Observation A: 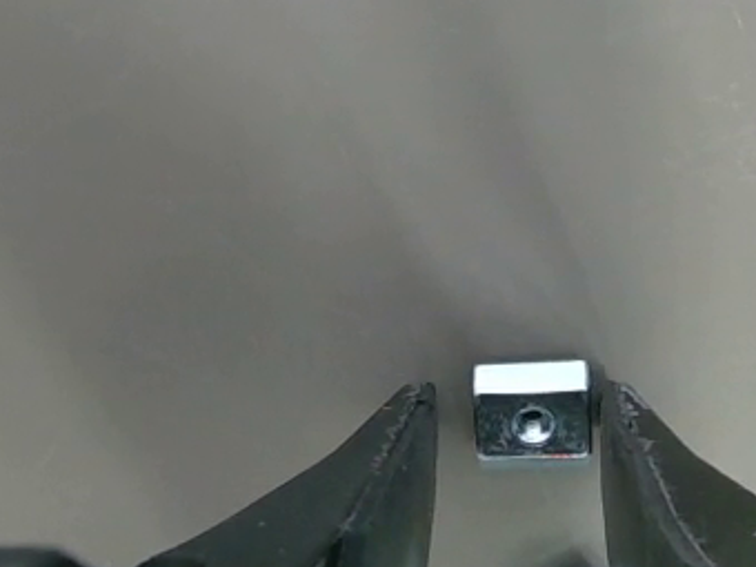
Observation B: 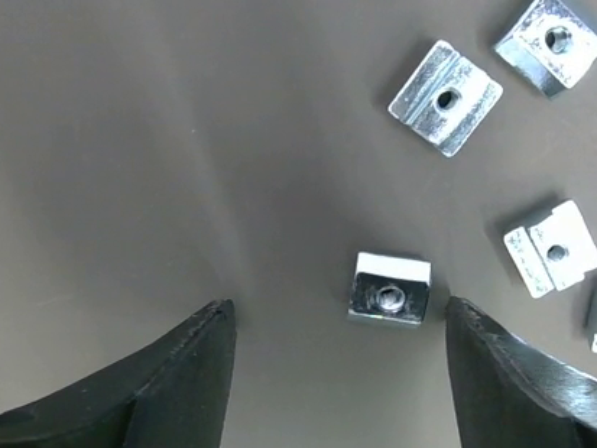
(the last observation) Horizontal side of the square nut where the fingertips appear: left
